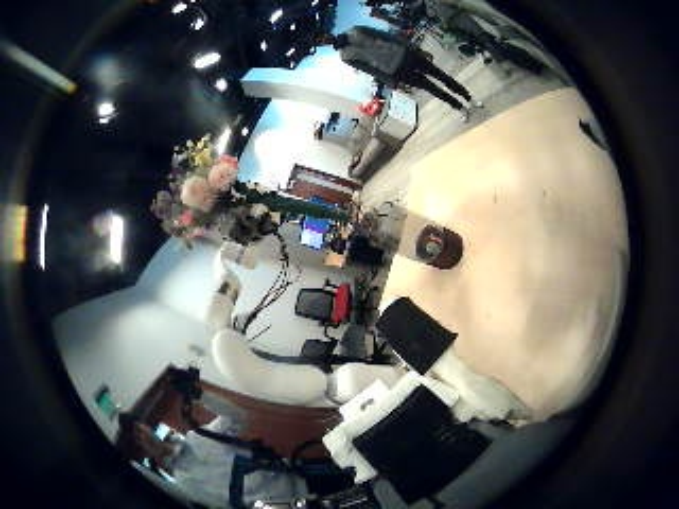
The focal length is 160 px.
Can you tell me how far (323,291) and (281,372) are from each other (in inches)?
82.99

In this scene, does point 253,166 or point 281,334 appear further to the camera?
point 253,166

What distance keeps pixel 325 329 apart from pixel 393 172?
2669 millimetres

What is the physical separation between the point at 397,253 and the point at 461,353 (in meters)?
0.30

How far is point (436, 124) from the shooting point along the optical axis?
1.52 m

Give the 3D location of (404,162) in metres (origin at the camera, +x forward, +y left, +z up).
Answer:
(2.260, -1.124, 1.435)

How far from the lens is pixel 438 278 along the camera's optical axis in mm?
441

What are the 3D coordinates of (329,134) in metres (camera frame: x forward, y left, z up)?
(3.626, 0.122, 3.049)

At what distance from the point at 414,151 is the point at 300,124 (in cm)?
336.7

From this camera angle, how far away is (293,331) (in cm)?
195.2

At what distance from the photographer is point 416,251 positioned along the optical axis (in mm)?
361

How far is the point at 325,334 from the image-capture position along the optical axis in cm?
157.0

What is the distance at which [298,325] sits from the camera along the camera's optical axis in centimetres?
203.1

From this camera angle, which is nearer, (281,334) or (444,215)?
(444,215)

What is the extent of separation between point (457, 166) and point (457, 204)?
152 millimetres

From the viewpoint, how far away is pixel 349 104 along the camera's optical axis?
8.098 ft

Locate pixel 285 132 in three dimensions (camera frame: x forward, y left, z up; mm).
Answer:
(3602, 1329, 3201)

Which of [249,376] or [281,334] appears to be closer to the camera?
[249,376]

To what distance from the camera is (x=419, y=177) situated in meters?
0.65

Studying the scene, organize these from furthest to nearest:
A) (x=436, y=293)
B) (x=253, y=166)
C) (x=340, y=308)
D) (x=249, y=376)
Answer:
(x=253, y=166) > (x=340, y=308) > (x=436, y=293) > (x=249, y=376)

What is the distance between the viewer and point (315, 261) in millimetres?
2855

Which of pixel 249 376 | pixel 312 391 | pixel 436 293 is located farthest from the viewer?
pixel 436 293

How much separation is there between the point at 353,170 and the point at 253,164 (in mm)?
2563
